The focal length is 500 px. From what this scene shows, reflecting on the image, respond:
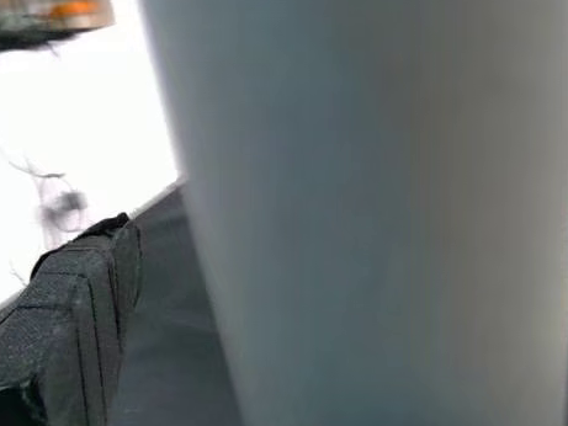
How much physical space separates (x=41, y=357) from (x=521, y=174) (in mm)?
58

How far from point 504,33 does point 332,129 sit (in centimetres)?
1.4

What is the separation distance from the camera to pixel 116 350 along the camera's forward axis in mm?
83

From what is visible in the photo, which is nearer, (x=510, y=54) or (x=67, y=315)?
(x=510, y=54)

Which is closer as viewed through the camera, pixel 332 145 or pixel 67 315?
pixel 332 145

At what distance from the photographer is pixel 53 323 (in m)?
0.066

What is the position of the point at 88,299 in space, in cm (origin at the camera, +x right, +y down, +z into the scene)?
(-3.0, 1.3, 7.3)

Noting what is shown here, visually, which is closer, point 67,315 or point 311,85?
point 311,85

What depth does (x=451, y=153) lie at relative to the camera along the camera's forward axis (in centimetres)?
3.8

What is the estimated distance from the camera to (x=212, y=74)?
0.039 m

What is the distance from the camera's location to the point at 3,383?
0.058 m

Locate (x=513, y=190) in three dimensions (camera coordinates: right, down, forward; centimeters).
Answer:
(1.8, -0.2, 4.1)

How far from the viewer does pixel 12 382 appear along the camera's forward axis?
0.059m

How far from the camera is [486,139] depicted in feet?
0.127

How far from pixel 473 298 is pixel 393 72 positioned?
0.020 metres

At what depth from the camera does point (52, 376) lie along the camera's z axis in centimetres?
6.3

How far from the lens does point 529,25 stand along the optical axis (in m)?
0.038

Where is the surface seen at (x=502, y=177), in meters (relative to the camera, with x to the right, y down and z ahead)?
(0.017, -0.003, 0.040)
